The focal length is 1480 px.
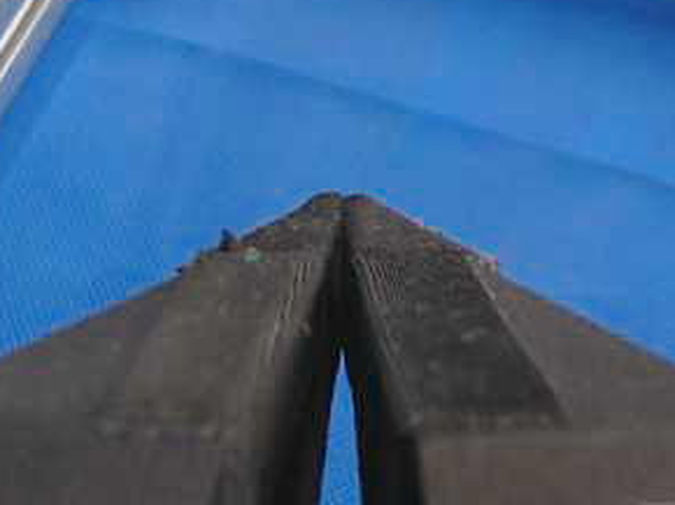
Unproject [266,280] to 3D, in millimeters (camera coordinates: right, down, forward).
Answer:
(-5, 2, 113)

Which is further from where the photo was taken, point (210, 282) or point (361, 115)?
point (361, 115)

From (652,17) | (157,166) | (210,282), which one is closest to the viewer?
(210,282)

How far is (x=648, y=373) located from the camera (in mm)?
88

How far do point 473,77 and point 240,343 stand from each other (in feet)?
0.67

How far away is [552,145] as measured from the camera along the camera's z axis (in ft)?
0.93

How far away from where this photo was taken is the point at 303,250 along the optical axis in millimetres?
131

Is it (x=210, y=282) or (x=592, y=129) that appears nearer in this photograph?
(x=210, y=282)

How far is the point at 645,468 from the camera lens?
0.07 meters

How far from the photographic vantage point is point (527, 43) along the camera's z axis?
300mm

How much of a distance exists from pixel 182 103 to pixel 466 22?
0.06 meters

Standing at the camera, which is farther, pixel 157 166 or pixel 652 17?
pixel 652 17

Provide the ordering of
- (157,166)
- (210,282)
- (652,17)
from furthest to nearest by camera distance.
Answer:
(652,17) > (157,166) > (210,282)

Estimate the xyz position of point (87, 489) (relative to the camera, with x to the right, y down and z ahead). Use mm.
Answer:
(-12, 11, 71)

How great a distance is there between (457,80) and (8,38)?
0.09 metres

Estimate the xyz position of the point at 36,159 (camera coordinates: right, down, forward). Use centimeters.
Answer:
(-5.5, -1.7, 27.1)

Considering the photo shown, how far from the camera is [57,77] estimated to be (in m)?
0.28

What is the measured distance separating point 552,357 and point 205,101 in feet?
0.65

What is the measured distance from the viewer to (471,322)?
0.335 feet

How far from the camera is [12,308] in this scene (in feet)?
0.83

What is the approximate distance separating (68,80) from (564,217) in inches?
3.85

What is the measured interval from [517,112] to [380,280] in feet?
0.58

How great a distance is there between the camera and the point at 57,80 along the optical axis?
283mm
